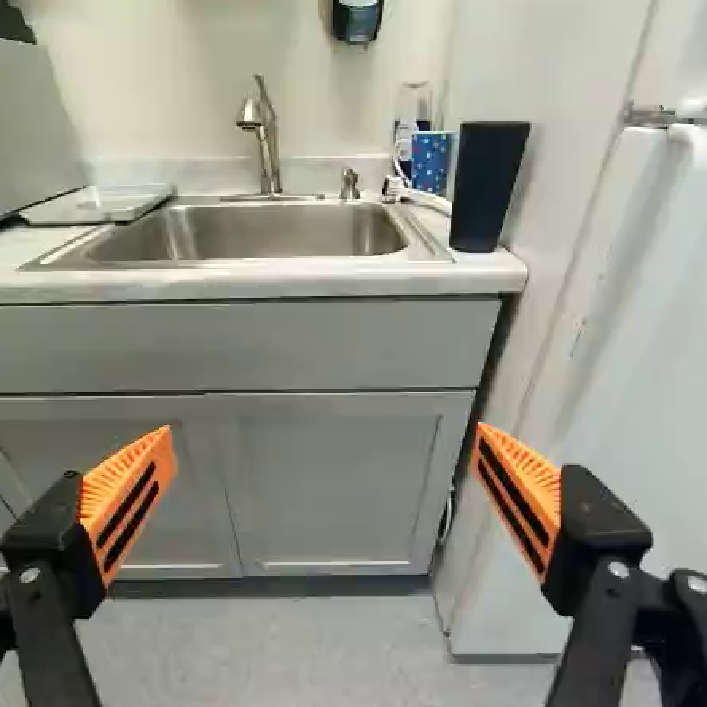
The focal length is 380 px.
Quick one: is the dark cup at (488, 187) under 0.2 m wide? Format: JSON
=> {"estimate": true}
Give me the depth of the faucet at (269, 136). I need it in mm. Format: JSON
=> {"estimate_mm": 838}
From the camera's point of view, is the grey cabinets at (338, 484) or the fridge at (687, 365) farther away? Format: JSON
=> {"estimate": "grey cabinets"}
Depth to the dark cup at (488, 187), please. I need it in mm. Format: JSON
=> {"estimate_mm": 514}
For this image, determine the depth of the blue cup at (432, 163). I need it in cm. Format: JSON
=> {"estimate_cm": 82.1}
